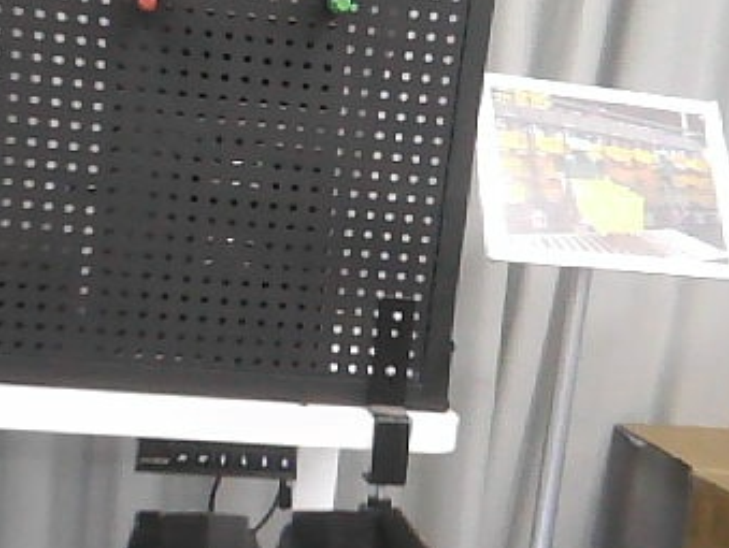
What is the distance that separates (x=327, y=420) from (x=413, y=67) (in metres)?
0.281

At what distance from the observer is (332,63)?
81.5 cm

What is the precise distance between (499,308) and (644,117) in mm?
472

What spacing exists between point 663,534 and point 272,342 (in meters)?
1.184

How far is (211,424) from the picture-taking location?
31.32 inches

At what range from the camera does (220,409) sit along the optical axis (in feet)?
2.631

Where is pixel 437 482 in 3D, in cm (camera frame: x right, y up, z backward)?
(10.6, -30.6, -156.7)

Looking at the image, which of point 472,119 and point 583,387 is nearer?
point 472,119

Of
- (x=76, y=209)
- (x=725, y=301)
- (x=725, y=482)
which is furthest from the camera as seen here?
(x=725, y=301)

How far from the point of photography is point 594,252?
3.440 ft

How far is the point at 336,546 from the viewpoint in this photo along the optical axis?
10.7cm

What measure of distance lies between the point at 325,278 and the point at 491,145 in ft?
0.990

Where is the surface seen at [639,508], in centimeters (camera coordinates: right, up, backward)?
(44.5, -38.3, -177.9)

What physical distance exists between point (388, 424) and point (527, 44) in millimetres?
878

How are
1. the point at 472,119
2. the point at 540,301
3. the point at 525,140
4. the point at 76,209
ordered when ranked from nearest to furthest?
the point at 76,209 < the point at 472,119 < the point at 525,140 < the point at 540,301

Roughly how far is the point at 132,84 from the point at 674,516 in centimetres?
133.5

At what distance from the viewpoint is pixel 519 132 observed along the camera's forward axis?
1077 millimetres

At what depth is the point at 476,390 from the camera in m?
1.547

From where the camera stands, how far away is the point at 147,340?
80.4 centimetres

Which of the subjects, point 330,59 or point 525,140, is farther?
point 525,140

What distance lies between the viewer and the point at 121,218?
787 millimetres

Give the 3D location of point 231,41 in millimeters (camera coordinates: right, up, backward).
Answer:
(-100, 174, -793)

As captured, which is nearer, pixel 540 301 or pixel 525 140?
pixel 525 140
